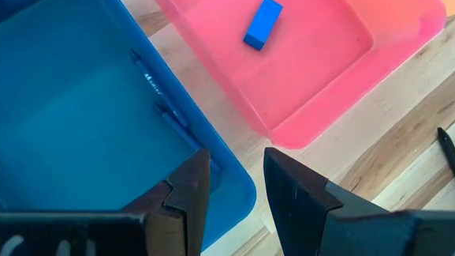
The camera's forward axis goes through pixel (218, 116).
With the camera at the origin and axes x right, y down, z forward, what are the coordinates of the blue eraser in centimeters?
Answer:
4.4, -8.9, 24.7
